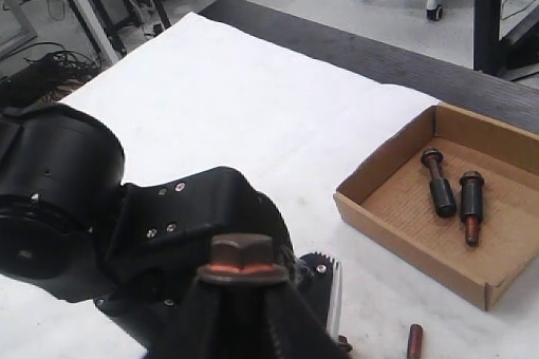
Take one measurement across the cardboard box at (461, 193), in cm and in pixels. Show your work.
Actual size ≈ 15.8 cm
Edges: (413, 267), (506, 124)
Size in pixels = sqrt((506 - 413)^2 + (267 - 124)^2) = 171 px
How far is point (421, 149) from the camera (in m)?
0.532
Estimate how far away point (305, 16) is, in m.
2.123
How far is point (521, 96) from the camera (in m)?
0.542
